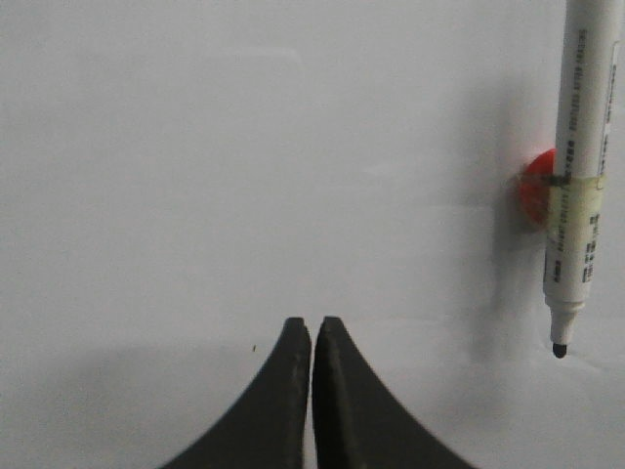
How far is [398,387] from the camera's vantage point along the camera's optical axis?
0.200 meters

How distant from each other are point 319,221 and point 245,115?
4.7 centimetres

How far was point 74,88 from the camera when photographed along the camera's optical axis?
167mm

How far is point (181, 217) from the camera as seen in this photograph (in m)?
0.179

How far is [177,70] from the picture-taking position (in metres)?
0.166

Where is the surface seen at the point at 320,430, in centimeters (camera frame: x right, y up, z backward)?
(0.1, -4.0, -9.1)

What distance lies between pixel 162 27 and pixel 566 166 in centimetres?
13.9

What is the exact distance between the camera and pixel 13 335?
0.621 ft

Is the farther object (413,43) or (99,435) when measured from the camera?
(99,435)

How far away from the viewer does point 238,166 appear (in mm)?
175

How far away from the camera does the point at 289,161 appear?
175 mm

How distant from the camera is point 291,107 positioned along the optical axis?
170 millimetres

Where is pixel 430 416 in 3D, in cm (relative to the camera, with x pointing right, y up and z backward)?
(5.0, -8.6, -20.7)

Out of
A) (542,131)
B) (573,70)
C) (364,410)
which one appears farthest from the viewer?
(542,131)

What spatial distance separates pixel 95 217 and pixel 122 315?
4.0 centimetres

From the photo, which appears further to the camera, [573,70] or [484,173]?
[484,173]

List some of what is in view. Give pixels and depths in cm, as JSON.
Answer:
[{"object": "board", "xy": [243, 147], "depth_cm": 17.3}, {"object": "red magnet", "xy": [532, 187], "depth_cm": 16.9}, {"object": "white marker", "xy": [581, 166], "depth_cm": 14.9}]

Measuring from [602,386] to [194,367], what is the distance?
17.2cm
